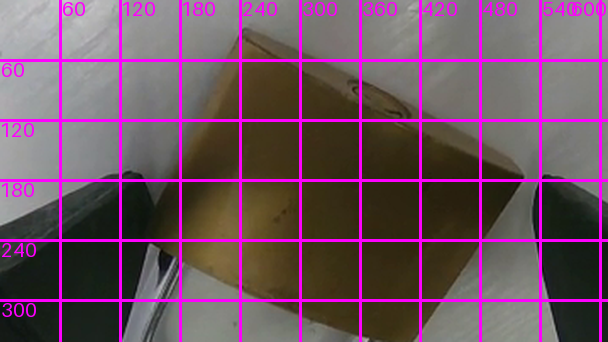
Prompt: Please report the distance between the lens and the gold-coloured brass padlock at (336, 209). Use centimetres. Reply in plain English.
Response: From where the picture was taken, the gold-coloured brass padlock at (336, 209) is about 13.5 centimetres away.

